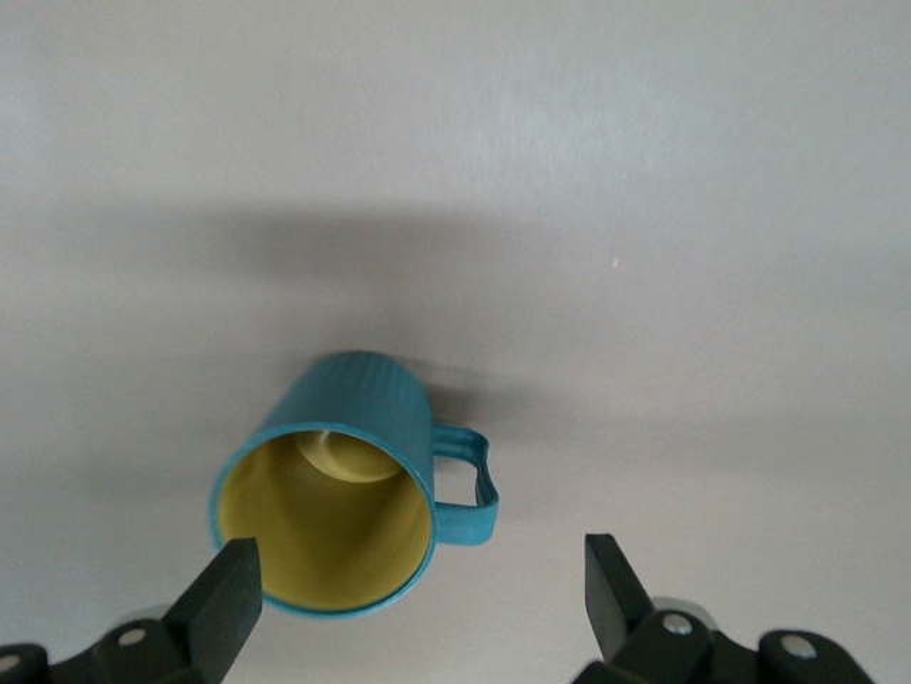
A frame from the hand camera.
Which way must you shift to be aligned with the cup: left or right?
1: left
2: right
-> 1: left
Along the approach direction, how far must the gripper still advance to reach the cup?
1: 25.0 centimeters
2: 11.7 centimeters
-> 2: 11.7 centimeters
